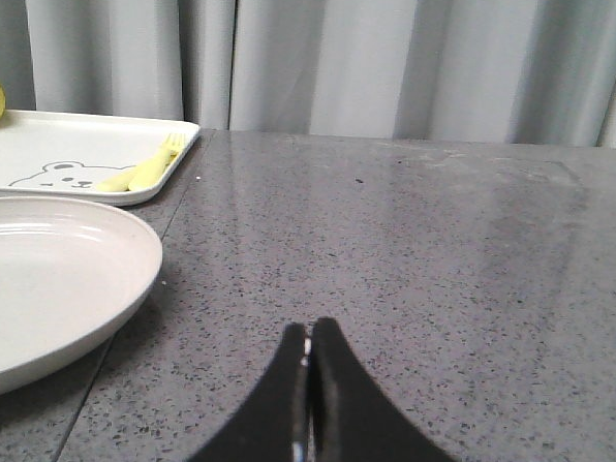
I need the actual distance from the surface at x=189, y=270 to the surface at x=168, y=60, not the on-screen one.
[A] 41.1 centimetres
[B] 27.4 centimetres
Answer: A
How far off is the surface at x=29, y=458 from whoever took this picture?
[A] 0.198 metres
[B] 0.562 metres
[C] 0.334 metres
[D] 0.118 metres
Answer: A
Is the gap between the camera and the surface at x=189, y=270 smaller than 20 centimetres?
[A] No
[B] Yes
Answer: A
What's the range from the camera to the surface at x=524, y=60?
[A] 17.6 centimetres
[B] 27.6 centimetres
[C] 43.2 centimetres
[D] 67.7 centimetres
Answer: D
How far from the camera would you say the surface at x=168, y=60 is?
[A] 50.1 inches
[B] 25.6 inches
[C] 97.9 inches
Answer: B
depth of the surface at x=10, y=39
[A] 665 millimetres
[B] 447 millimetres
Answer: A
